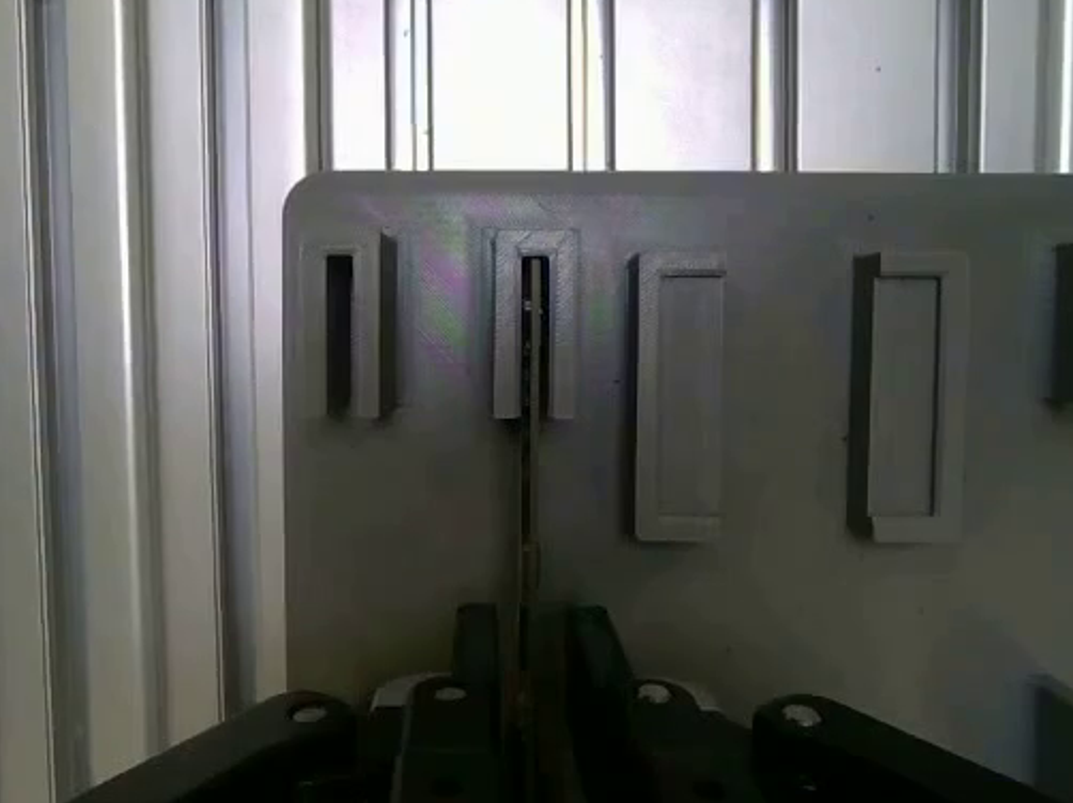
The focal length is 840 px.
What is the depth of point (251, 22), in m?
0.183
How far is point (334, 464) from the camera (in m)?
0.179
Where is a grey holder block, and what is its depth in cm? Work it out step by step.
Location: (909, 353)
Edges: (904, 542), (912, 254)
Size in pixels = sqrt((912 - 904)^2 + (542 - 254)^2) = 288 px
True size: about 5.8 cm
Distance from the camera = focal length * true size / size in pixels = 840 * 5.8 / 288 = 16.9 cm
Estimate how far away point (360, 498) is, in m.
0.180
